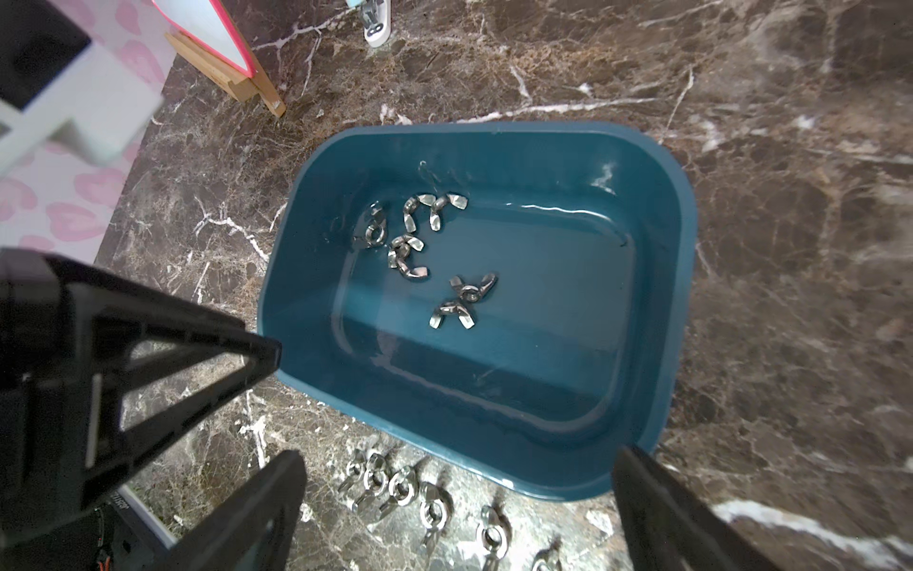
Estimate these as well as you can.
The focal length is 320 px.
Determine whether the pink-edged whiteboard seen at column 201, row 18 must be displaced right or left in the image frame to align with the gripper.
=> right
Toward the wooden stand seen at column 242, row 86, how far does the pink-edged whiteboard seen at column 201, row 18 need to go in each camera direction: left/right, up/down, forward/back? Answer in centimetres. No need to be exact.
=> right: 3 cm; down: 5 cm; forward: 1 cm
